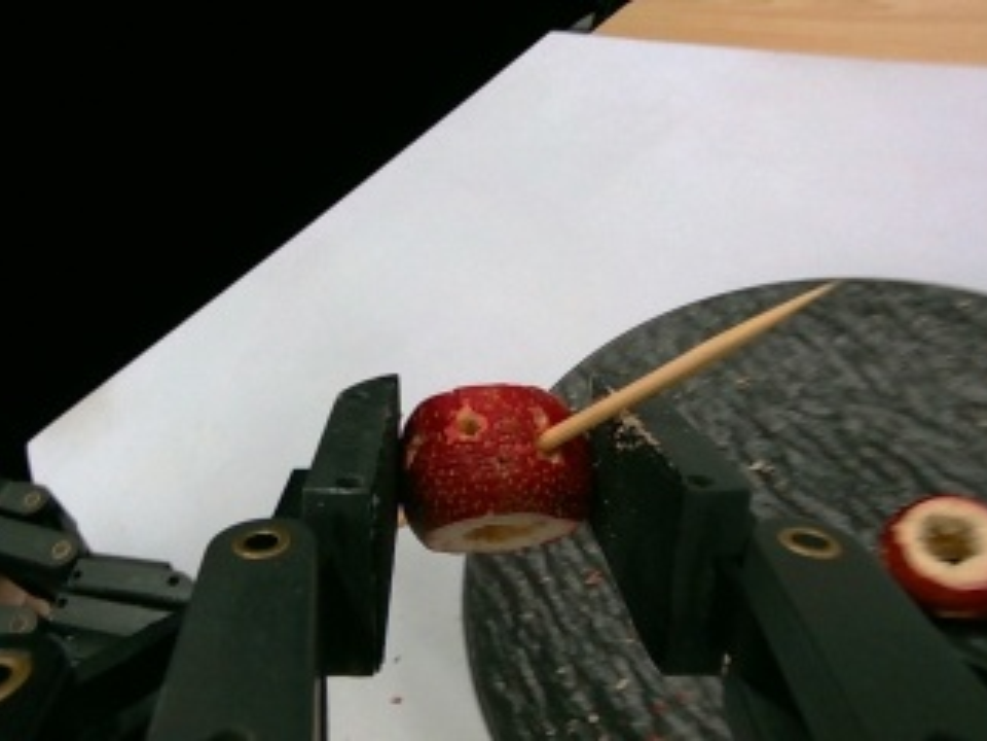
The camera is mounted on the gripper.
object width the cored red fruit @ [488, 470]: 1.0 in
the plate @ [868, 418] to the cored red fruit @ [488, 470] straight line: 7.1 in
front-most of the cored red fruit @ [488, 470], the plate @ [868, 418]: the cored red fruit
